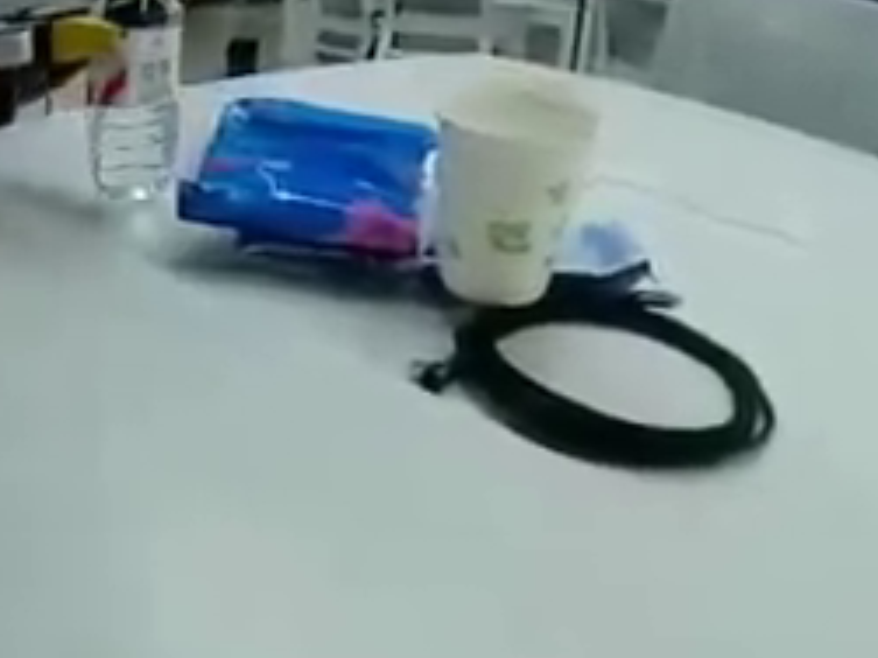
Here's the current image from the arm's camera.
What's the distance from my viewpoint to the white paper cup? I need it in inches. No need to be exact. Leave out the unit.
12

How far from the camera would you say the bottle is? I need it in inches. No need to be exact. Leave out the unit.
16

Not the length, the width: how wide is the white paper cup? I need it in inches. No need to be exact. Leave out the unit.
2

